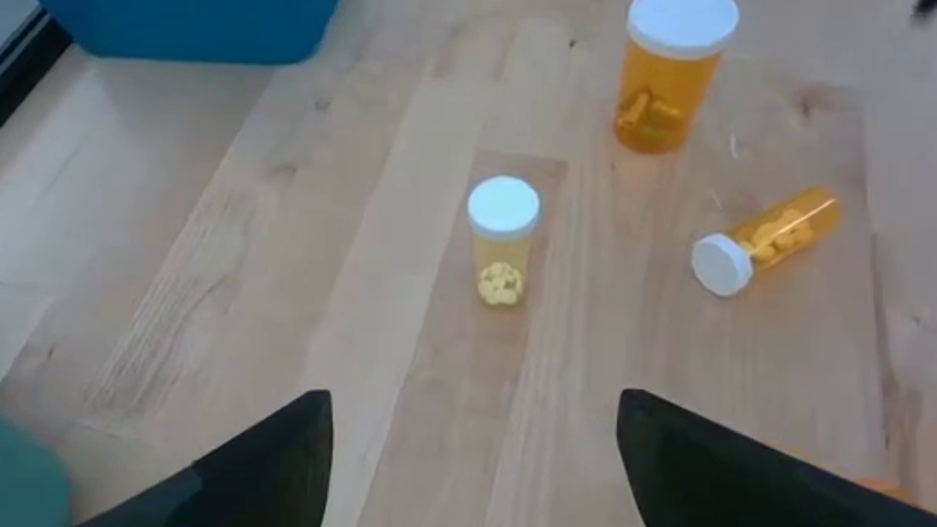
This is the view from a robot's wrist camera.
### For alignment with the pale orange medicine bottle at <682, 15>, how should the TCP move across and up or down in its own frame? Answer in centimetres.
Right 10 cm, up 9 cm

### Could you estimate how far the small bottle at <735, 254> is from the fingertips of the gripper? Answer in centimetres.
~18 cm

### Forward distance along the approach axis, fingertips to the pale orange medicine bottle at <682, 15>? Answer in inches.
~7 in

